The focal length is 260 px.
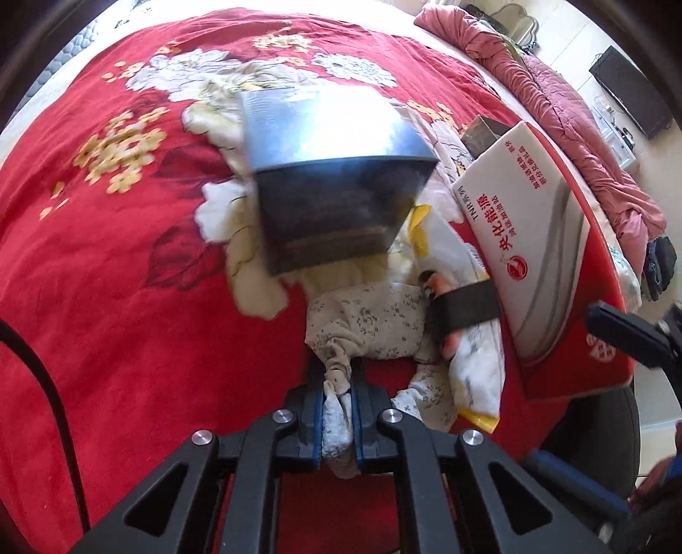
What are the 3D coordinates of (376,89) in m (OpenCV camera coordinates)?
(0.040, -0.222, 0.211)

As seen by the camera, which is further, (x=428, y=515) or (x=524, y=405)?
(x=524, y=405)

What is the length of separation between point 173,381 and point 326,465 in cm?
8.0

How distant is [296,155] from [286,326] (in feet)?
0.257

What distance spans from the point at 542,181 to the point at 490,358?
4.36 inches

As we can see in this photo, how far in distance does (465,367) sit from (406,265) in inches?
2.86

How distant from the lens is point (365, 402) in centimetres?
8.7

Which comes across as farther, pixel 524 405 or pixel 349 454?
pixel 524 405

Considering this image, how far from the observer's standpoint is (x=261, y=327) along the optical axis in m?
0.120

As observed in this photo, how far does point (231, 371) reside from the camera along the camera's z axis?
4.28 inches

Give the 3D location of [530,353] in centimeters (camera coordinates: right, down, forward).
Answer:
(13.1, 3.8, 14.1)

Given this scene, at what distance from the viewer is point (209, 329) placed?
0.111 meters

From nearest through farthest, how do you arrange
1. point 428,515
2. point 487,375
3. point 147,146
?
point 428,515 < point 487,375 < point 147,146

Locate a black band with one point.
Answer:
(465, 305)

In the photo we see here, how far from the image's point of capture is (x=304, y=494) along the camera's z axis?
3.77 inches

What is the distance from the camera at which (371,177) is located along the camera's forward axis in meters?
0.092

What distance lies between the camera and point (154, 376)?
9.5 cm

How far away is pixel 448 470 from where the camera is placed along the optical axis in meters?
0.064
